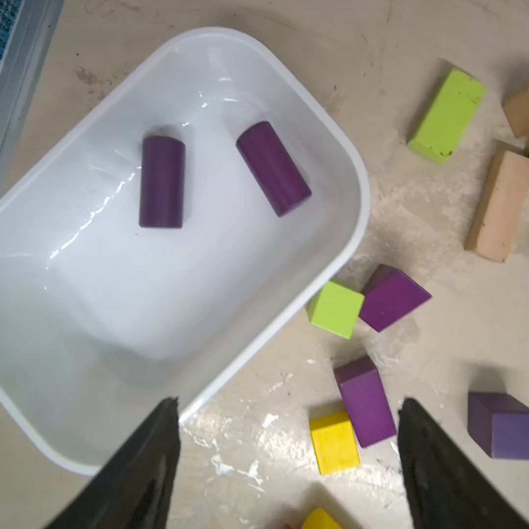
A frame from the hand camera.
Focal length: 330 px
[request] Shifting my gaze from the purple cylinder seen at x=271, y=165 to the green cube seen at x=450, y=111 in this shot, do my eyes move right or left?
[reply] Right
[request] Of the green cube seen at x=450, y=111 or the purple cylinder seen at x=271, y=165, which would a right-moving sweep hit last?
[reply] The green cube
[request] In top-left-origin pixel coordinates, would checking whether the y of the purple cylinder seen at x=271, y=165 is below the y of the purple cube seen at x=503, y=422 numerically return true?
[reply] Yes
